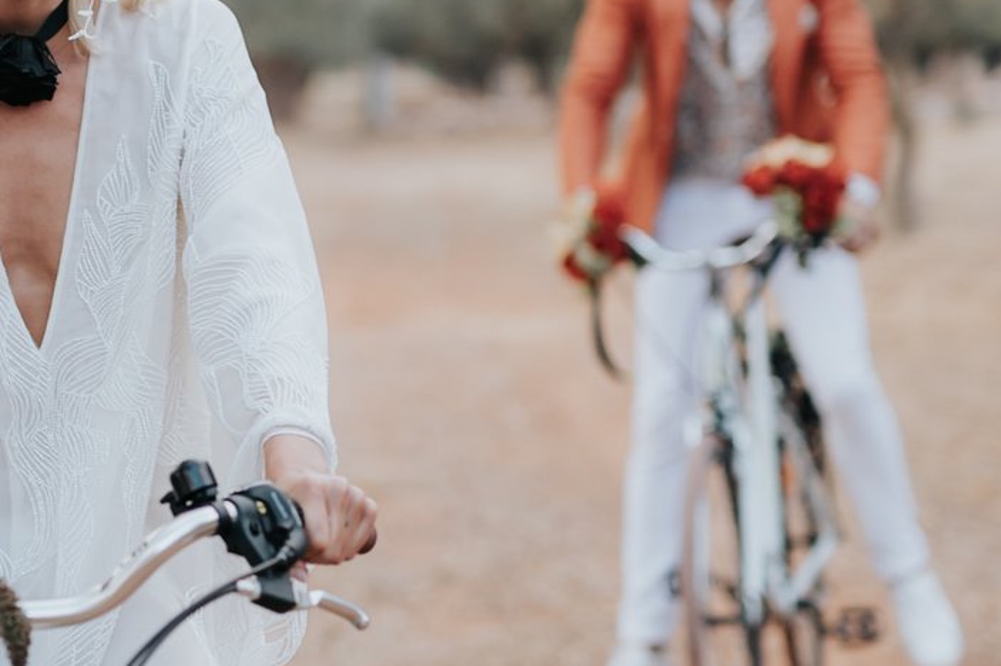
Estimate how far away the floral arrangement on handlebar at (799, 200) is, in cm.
462.1
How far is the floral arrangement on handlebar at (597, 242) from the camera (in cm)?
472.7
